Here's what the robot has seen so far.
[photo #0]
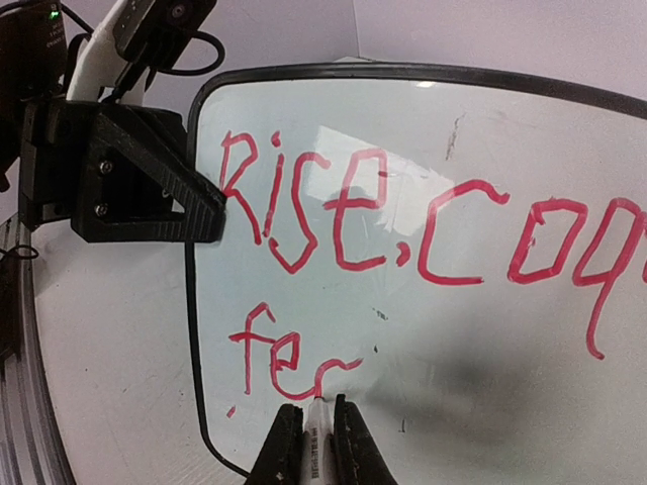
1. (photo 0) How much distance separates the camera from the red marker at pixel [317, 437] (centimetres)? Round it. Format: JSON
{"estimate_cm": 8}
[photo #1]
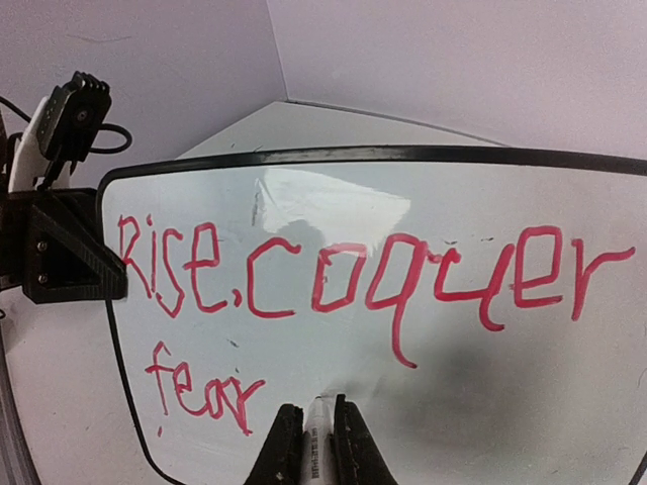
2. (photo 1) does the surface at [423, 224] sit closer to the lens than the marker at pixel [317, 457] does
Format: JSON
{"estimate": false}
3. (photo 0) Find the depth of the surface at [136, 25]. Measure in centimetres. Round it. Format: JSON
{"estimate_cm": 12}
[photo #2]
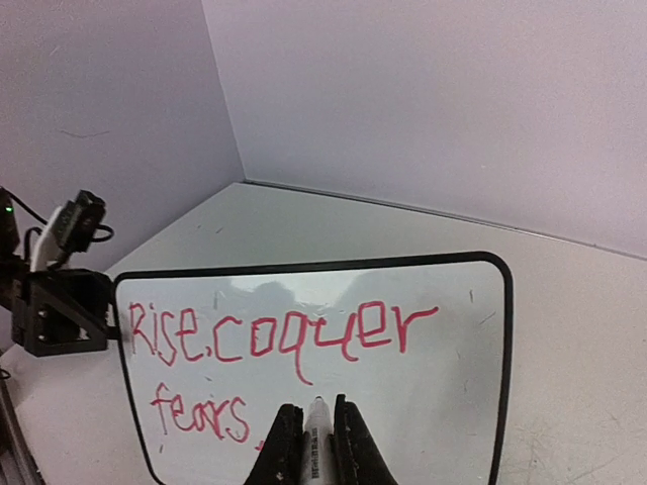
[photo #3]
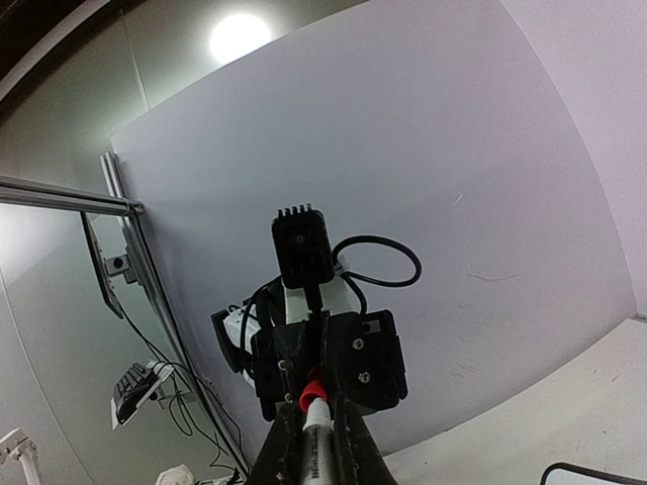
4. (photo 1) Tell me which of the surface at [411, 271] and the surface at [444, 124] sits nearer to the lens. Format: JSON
{"estimate": "surface at [411, 271]"}
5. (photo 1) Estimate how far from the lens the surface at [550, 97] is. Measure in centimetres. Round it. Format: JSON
{"estimate_cm": 40}
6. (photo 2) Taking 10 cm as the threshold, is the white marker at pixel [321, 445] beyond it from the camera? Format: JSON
{"estimate": false}
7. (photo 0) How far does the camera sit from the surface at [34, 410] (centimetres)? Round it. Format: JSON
{"estimate_cm": 22}
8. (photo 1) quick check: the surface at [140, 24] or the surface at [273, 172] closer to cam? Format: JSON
{"estimate": "surface at [273, 172]"}
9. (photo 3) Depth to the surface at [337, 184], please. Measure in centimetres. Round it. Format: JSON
{"estimate_cm": 71}
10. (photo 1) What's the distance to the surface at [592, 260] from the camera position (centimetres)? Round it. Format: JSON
{"estimate_cm": 9}
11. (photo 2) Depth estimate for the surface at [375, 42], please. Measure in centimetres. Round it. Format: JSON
{"estimate_cm": 52}
